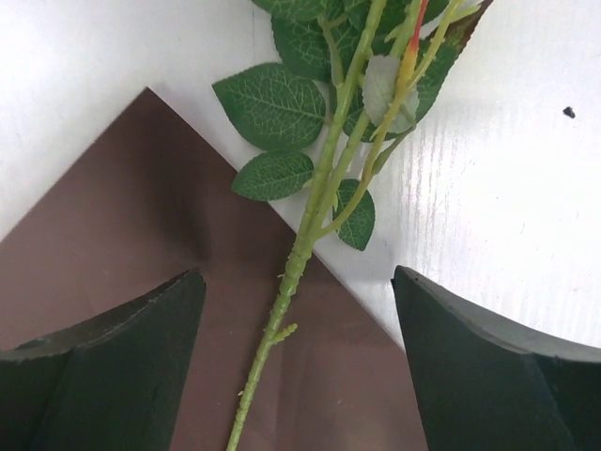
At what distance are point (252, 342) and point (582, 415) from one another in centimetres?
13.3

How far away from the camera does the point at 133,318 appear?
91 millimetres

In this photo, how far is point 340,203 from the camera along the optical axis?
143 millimetres

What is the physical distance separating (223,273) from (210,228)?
21 mm

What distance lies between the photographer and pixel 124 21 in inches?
5.02

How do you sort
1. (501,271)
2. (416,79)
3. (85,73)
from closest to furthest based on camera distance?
(416,79)
(85,73)
(501,271)

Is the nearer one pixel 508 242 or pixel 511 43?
pixel 511 43

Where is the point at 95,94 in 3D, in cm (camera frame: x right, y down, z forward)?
(-7.7, -5.1, 13.6)

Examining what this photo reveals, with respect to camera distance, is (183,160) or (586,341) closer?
(183,160)

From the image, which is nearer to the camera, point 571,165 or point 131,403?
point 131,403

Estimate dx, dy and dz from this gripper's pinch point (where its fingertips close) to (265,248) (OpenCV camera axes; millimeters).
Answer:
(-14, -10, 4)

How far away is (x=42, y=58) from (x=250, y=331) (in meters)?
0.13

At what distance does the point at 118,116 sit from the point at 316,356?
132 millimetres

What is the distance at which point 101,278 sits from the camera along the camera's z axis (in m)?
0.16

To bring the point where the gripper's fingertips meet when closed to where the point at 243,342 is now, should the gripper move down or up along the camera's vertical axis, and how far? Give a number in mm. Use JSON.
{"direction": "down", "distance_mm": 34}

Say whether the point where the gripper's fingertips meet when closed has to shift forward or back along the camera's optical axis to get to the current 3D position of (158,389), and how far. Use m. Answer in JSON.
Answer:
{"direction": "back", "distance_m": 0.049}

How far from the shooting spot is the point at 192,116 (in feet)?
0.45

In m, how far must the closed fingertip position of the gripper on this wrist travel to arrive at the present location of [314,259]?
0.01

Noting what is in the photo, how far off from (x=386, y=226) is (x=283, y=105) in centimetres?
6.3

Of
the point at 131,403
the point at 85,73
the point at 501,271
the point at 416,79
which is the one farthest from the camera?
the point at 501,271

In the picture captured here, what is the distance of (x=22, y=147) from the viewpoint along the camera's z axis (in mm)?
143

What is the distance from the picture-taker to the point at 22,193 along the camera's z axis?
0.492 feet

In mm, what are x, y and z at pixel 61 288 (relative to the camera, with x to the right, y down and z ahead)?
(-108, 26, 164)

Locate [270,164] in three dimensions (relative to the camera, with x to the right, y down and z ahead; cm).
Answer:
(-1.2, -2.5, 14.0)

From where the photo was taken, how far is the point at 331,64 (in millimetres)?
120

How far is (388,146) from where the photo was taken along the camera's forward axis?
13.8 cm
